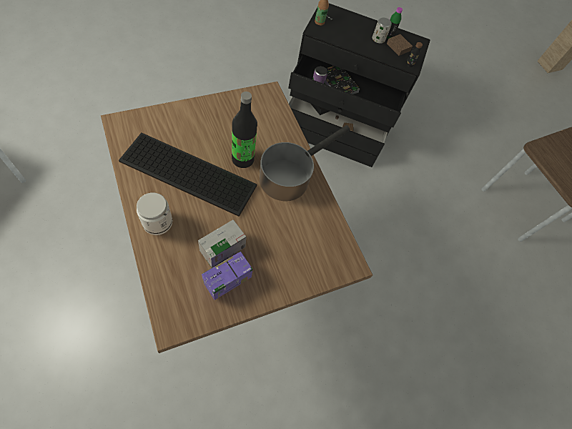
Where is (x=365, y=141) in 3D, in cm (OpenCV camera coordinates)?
(47.6, -43.3, 243.4)

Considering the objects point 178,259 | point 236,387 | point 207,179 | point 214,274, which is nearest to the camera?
point 214,274

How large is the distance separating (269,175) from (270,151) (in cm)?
8.4

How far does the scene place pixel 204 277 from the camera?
3.639ft

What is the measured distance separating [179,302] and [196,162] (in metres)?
0.46

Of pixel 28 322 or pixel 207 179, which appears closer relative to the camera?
pixel 207 179

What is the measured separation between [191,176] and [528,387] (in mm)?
2002

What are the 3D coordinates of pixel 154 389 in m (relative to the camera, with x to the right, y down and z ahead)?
(-0.607, 0.804, 1.876)

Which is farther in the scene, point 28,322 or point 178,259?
point 28,322

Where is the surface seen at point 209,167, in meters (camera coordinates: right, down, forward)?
(-0.253, -0.154, 1.340)

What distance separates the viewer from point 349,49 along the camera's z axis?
2.17m

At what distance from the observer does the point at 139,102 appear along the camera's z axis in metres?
2.63

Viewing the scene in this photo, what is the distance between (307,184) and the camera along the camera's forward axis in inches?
51.60

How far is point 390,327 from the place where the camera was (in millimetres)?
2148

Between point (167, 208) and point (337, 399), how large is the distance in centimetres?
133.2

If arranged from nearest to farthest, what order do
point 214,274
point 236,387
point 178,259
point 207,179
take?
point 214,274 → point 178,259 → point 207,179 → point 236,387

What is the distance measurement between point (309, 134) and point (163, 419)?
1746 millimetres

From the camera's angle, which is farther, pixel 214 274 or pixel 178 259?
pixel 178 259

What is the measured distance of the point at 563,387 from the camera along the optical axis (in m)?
2.11

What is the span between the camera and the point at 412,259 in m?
2.35

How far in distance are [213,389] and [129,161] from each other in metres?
1.16

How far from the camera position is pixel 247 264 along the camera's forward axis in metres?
1.14

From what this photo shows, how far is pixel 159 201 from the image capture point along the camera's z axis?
1.15m
